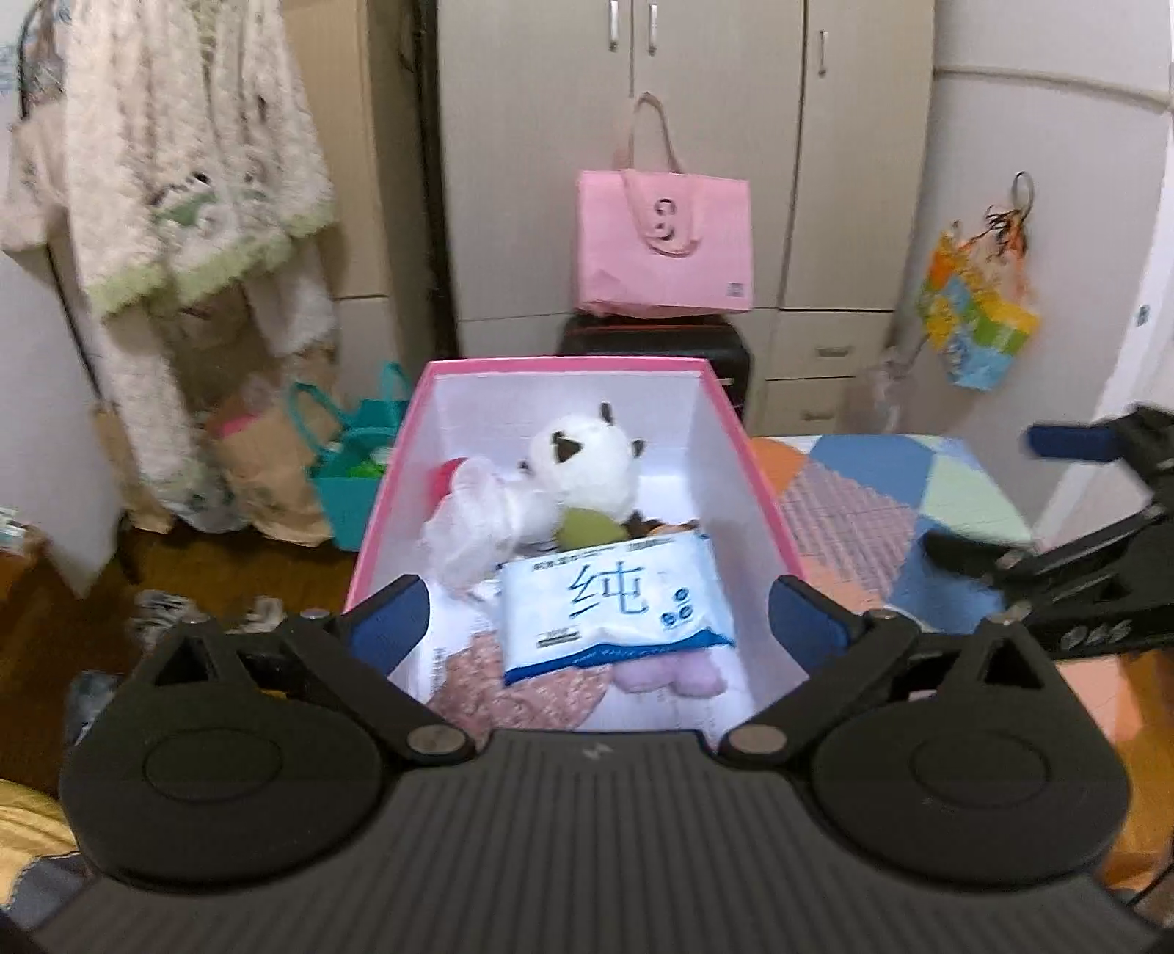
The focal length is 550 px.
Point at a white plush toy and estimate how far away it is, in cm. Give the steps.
Location: (580, 459)
Endpoints: (553, 422), (634, 507)
Size in the image = sqrt((634 - 553)^2 + (507 - 422)^2) = 117 px
Physical size ≈ 8.2 cm
Distance from the camera = focal length * physical size / size in the image = 550 * 8.2 / 117 = 38.5 cm
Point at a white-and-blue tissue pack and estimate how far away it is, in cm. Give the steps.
Location: (633, 597)
Endpoints: (503, 624), (719, 585)
Size in the image = sqrt((719 - 503)^2 + (624 - 585)^2) = 219 px
Physical size ≈ 11.7 cm
Distance from the camera = focal length * physical size / size in the image = 550 * 11.7 / 219 = 29.4 cm
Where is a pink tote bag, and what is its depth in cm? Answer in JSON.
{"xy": [666, 246], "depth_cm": 91.5}
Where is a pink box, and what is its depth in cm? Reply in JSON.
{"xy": [698, 472], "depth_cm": 40.4}
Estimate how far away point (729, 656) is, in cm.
30.4
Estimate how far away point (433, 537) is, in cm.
30.3
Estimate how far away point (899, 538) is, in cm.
39.5
